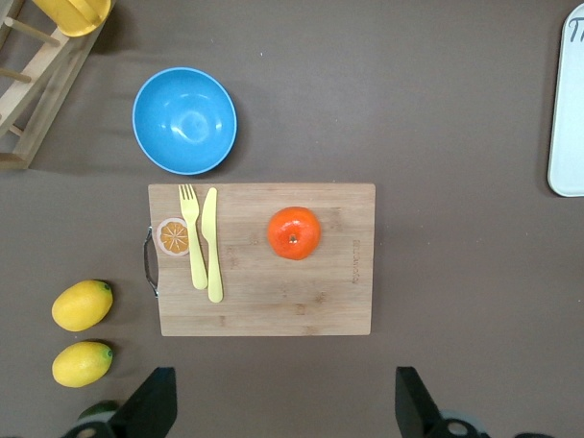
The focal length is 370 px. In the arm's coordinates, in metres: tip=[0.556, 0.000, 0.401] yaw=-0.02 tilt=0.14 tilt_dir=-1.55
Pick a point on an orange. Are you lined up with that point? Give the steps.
Orange: pixel (293, 231)
Going straight down, the gripper lands at: (301, 223)
Gap right in the picture ≈ -0.011 m
Gap up in the picture ≈ -0.009 m
Picture right, in the arm's axes = (cos(yaw), sin(yaw)) = (cos(-0.02), sin(-0.02)) = (1.000, -0.020)
Picture up, in the arm's axes = (-sin(yaw), cos(yaw)) = (0.020, 1.000)
Move = gap right * picture right + gap up * picture up = -0.011 * (1.000, -0.020) + (-0.009) * (0.020, 1.000) = (-0.011, -0.009) m
Goal = tip + move = (0.556, 0.000) + (-0.011, -0.009) = (0.545, -0.009) m
Distance to move = sqrt((-0.011)^2 + (-0.009)^2) = 0.014 m
Lined up (within 0.02 m)? 0.014 < 0.02, so yes
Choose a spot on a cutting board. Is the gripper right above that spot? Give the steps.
Cutting board: pixel (314, 295)
Going straight down, the gripper lands at: (301, 223)
Gap right in the picture ≈ 0.017 m
Gap up in the picture ≈ -0.123 m
Picture right, in the arm's axes = (cos(yaw), sin(yaw)) = (cos(-0.02), sin(-0.02)) = (1.000, -0.020)
Picture up, in the arm's axes = (-sin(yaw), cos(yaw)) = (0.020, 1.000)
Move = gap right * picture right + gap up * picture up = 0.017 * (1.000, -0.020) + (-0.123) * (0.020, 1.000) = (0.015, -0.123) m
Goal = tip + move = (0.556, 0.000) + (0.015, -0.123) = (0.571, -0.123) m
Distance to move = sqrt(0.015^2 + (-0.123)^2) = 0.124 m
Lined up (within 0.02 m)? 0.124 >= 0.02, so no
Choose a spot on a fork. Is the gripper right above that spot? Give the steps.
Fork: pixel (188, 201)
Going straight down, the gripper lands at: (301, 223)
Gap right in the picture ≈ -0.162 m
Gap up in the picture ≈ 0.026 m
Picture right, in the arm's axes = (cos(yaw), sin(yaw)) = (cos(-0.02), sin(-0.02)) = (1.000, -0.020)
Picture up, in the arm's axes = (-sin(yaw), cos(yaw)) = (0.020, 1.000)
Move = gap right * picture right + gap up * picture up = -0.162 * (1.000, -0.020) + 0.026 * (0.020, 1.000) = (-0.161, 0.029) m
Goal = tip + move = (0.556, 0.000) + (-0.161, 0.029) = (0.395, 0.029) m
Distance to move = sqrt((-0.161)^2 + 0.029^2) = 0.164 m
Lined up (within 0.02 m)? 0.164 >= 0.02, so no
